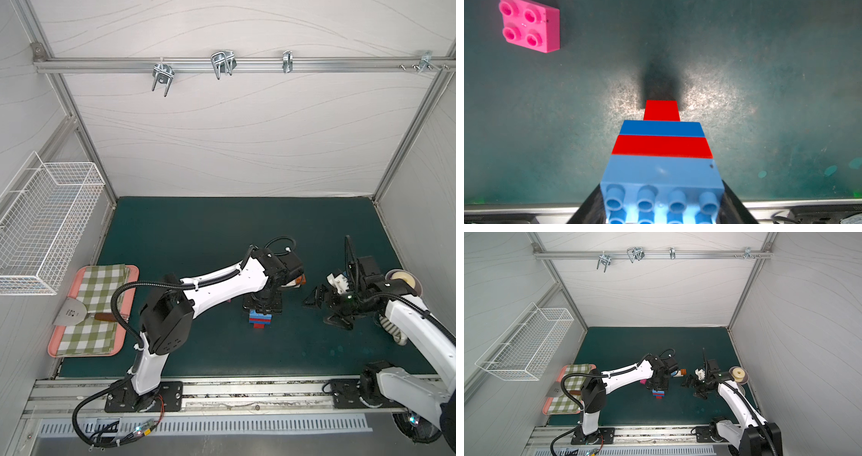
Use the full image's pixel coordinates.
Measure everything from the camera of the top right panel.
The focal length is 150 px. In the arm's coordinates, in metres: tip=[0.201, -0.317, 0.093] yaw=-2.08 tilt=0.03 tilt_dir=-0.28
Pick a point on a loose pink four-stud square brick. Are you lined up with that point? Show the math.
Loose pink four-stud square brick: at (531, 23)
Where the gripper would land: (659, 193)
Gap right in the picture ≈ -0.098 m
Gap up in the picture ≈ 0.090 m
Picture right, in the arm's axes = (cos(yaw), sin(yaw)) = (cos(-2.08), sin(-2.08)) = (-0.487, -0.873)
Picture up, in the arm's axes = (-sin(yaw), cos(yaw)) = (0.873, -0.487)
Move = gap right × picture right + gap up × picture up = -0.098 × (-0.487, -0.873) + 0.090 × (0.873, -0.487) = (0.126, 0.042) m
New position = tip + move = (0.201, -0.317) + (0.126, 0.042) = (0.327, -0.275) m
Length of the move = √(0.126² + 0.042²) = 0.133 m
Lined up (within 0.02 m)? 0.133 ≥ 0.02, so no
